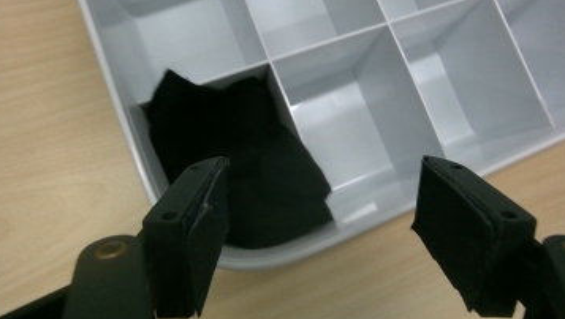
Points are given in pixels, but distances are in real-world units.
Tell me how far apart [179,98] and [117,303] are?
10.7cm

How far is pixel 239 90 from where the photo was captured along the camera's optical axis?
162 mm

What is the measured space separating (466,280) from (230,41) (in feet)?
0.591

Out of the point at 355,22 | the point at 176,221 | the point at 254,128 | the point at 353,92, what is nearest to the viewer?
the point at 176,221

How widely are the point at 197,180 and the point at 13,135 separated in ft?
0.528

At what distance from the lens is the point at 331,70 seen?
20.1 centimetres

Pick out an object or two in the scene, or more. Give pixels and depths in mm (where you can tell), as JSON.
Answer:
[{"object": "grey tray", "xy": [124, 89]}, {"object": "black cloth", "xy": [242, 163], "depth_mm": 171}]

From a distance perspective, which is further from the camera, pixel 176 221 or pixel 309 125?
pixel 309 125

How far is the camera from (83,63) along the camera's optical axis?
195 mm

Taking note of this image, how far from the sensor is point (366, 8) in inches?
6.89

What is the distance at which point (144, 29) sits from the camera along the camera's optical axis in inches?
7.90

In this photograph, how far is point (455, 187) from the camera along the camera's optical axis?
0.265 ft

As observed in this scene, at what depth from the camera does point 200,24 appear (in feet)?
0.678

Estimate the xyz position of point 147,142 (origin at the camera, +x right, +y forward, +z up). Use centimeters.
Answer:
(-5.3, 13.6, 0.7)

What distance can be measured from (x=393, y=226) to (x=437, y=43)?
4.83 inches

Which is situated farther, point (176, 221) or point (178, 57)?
point (178, 57)

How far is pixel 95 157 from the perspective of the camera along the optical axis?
190mm

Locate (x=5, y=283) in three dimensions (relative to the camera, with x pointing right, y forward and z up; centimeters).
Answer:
(-14.1, 17.6, -6.3)
